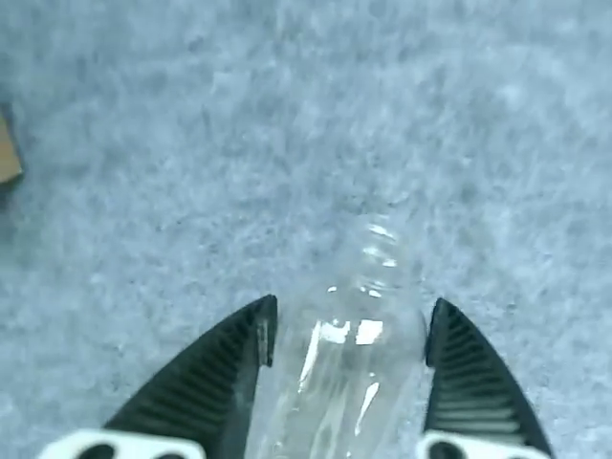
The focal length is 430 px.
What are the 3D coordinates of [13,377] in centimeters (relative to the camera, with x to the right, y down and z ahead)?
(-11.0, 5.3, 15.5)

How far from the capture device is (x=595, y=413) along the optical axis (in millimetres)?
155

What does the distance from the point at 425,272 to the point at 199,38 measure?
0.299 ft

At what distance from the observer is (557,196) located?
0.399 feet

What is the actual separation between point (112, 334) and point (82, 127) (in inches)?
2.68

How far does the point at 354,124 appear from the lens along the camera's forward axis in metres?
0.116

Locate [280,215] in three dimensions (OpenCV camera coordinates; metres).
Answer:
(-0.011, -0.004, 0.127)

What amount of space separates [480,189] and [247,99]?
0.227 ft

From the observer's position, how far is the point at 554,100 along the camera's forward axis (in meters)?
0.112

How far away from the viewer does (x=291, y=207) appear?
12.6 centimetres

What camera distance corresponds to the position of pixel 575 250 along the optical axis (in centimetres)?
12.9

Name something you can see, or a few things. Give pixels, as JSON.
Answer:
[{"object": "uncapped bottle", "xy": [348, 368]}]

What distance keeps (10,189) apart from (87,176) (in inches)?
0.97

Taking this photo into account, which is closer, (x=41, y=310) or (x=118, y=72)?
(x=118, y=72)

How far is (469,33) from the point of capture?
0.350 feet

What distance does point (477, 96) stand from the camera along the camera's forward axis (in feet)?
0.368

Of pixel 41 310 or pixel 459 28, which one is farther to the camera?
pixel 41 310
